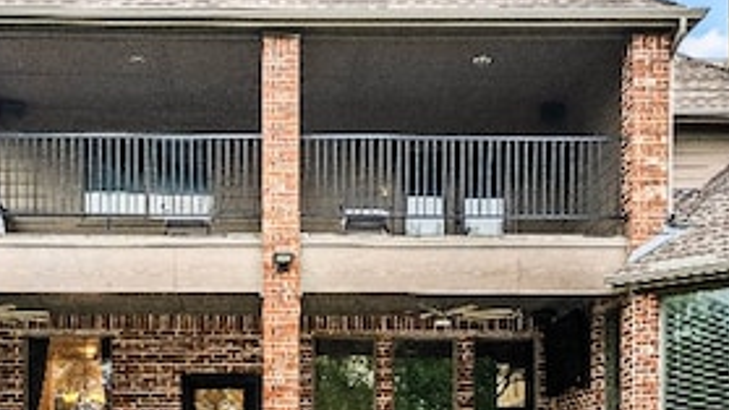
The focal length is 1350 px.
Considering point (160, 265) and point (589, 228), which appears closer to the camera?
point (160, 265)

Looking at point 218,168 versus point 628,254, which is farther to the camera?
point 218,168

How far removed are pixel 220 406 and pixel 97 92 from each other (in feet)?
13.0

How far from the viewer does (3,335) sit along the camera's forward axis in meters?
15.4

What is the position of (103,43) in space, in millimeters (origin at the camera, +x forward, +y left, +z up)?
(13354, 2597, 1611)

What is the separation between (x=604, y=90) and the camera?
593 inches

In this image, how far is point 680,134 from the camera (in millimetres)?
15500

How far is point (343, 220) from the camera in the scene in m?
14.7

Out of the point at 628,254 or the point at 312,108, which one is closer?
the point at 628,254

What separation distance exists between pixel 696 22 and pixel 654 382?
3.47 m

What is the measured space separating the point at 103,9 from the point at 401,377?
227 inches

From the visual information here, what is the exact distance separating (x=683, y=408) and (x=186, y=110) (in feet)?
22.3

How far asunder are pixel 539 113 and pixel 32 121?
611 cm

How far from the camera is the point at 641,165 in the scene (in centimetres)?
1350

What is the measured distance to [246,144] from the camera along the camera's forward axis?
53.1 ft

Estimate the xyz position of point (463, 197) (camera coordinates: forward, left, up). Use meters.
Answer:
(15.81, -1.15, 0.09)

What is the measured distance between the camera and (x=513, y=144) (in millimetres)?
16113

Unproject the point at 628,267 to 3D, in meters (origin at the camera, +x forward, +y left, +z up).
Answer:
(13.13, -2.52, -0.61)

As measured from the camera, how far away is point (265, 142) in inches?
521

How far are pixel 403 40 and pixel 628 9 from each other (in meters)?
2.15

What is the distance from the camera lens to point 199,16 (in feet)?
42.1
